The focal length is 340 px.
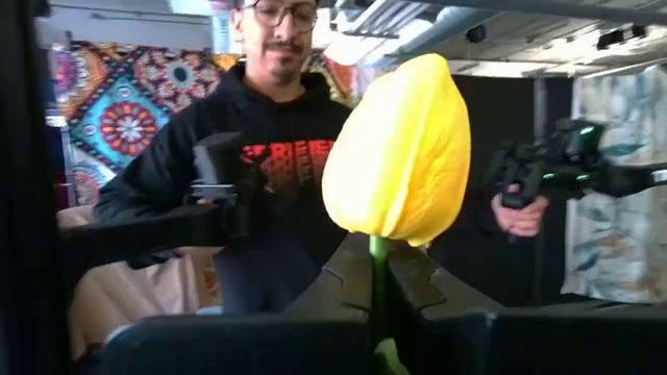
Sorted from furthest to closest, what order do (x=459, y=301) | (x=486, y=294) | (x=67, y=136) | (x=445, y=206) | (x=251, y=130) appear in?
(x=486, y=294)
(x=67, y=136)
(x=251, y=130)
(x=445, y=206)
(x=459, y=301)

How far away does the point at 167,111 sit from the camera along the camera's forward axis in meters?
1.389

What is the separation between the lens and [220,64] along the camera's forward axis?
151.3 centimetres

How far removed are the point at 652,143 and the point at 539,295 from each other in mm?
1367

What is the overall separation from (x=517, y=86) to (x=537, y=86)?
7.09 inches

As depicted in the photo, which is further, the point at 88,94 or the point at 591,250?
the point at 591,250

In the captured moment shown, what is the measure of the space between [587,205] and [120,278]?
2977mm

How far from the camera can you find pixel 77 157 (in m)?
1.274

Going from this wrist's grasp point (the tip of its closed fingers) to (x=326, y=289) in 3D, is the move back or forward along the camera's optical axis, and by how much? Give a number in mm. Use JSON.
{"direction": "back", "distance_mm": 44}

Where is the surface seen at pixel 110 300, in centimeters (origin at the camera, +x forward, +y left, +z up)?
(125.8, 83.1, -43.7)

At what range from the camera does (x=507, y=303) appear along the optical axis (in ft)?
7.949

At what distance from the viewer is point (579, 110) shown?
96.99 inches

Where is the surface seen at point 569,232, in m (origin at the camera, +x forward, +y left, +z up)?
(2.539, -1.804, -0.367)

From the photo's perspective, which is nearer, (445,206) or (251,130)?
(445,206)

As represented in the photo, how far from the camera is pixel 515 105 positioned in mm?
2293

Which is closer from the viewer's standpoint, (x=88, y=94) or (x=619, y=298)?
(x=88, y=94)

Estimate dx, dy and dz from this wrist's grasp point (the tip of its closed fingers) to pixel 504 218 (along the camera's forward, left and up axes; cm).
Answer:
(54.0, -32.4, -4.7)

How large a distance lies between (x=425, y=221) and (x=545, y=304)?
9.969 ft

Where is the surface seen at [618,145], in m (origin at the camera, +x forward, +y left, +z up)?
(2.448, -2.101, 0.287)

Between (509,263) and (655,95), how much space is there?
158.0 cm

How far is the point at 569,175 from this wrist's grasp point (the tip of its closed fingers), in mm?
635

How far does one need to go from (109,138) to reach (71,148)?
13.4 cm

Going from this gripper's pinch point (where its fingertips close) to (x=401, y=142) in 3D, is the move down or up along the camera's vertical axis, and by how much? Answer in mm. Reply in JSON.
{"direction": "up", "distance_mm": 29}

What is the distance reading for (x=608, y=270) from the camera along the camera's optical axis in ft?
8.236

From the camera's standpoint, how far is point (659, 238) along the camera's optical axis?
2481mm

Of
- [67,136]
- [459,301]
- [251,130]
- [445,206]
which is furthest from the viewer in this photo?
[67,136]

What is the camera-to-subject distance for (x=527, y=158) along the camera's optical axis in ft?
1.987
